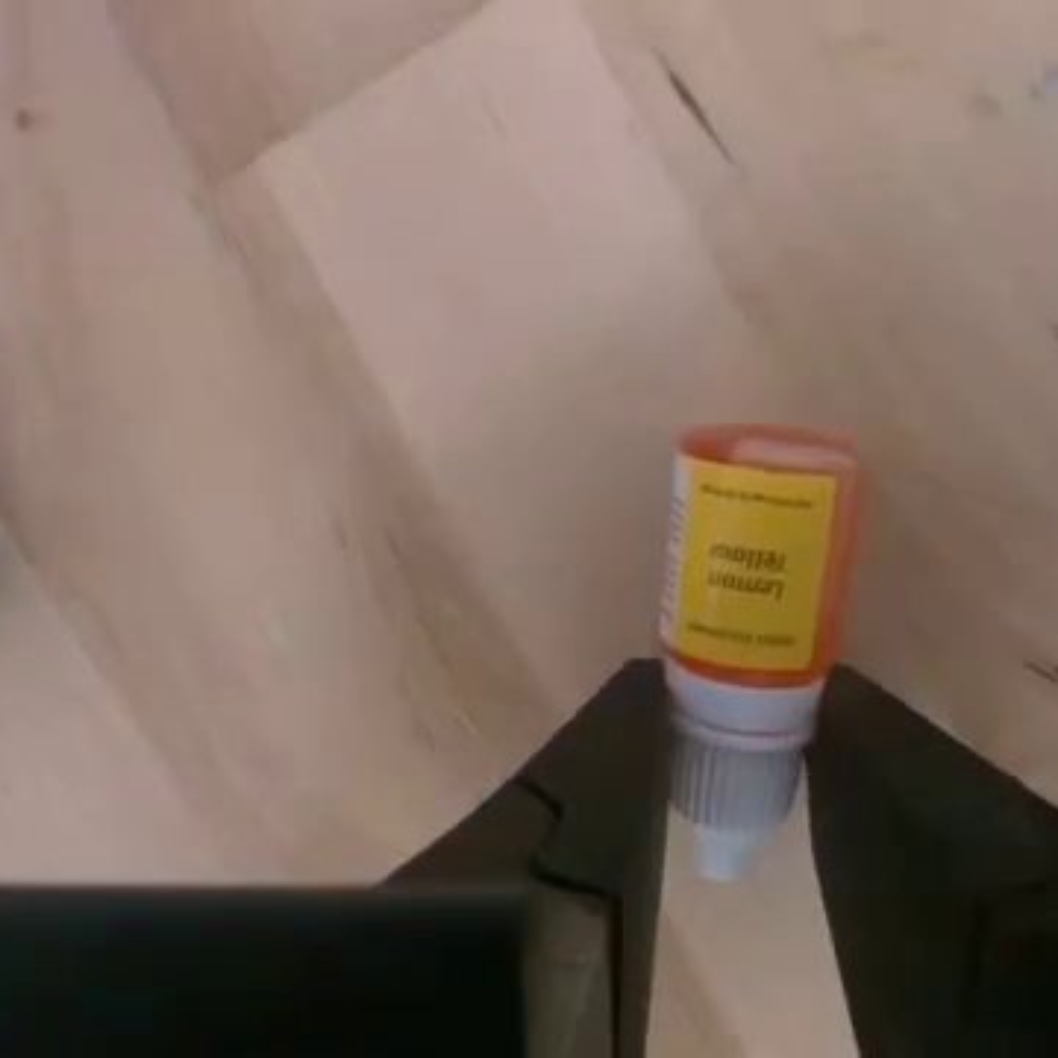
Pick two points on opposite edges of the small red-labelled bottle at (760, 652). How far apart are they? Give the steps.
Physical span ≈ 1.7 cm
Opposite edges: (663, 643), (836, 660)
Span in the image = √((836 - 663)² + (660 - 643)²) = 174 px
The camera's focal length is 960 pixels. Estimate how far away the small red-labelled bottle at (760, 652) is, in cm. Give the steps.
Distance from the camera = focal length × physical span / span in the image = 960 × 1.7 / 174 = 9.4 cm
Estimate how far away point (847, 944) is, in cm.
8.7
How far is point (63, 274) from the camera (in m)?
0.108
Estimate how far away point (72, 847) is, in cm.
12.2
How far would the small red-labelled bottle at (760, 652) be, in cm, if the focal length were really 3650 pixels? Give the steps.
Distance from the camera = focal length × physical span / span in the image = 3650 × 1.7 / 174 = 35.7 cm
